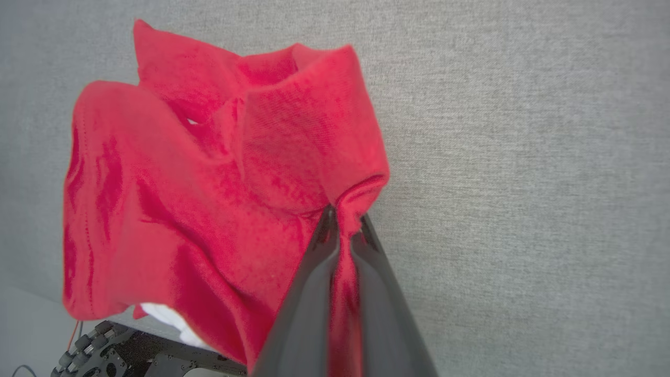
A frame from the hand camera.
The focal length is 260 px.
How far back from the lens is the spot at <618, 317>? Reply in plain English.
The depth of the spot at <618, 317> is 4.7 inches.
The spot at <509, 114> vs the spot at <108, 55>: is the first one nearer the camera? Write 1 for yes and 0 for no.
1
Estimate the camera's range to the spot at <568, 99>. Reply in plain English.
From the lens, the spot at <568, 99> is about 5.0 inches away.
